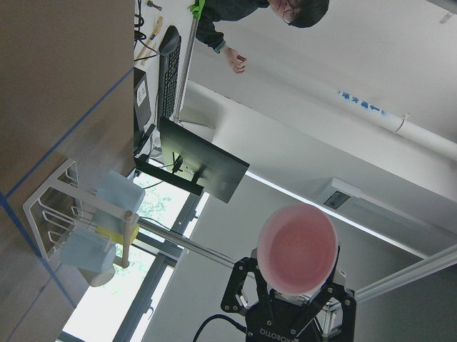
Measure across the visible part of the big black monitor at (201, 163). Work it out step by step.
Physical size ≈ 31.3 cm
Opposite edges: (160, 140), (238, 184)
Size in the image = √((238 - 160)² + (184 - 140)²) = 90 px
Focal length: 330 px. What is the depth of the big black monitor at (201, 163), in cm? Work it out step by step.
Depth = focal length · physical size / size in the image = 330 · 31.3 / 90 = 114.8 cm
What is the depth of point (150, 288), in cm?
256.5
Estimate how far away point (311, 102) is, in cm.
253.1
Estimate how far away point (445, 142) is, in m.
2.43
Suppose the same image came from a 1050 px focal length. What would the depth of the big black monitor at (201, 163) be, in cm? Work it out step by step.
Depth = focal length · physical size / size in the image = 1050 · 31.3 / 90 = 365.2 cm
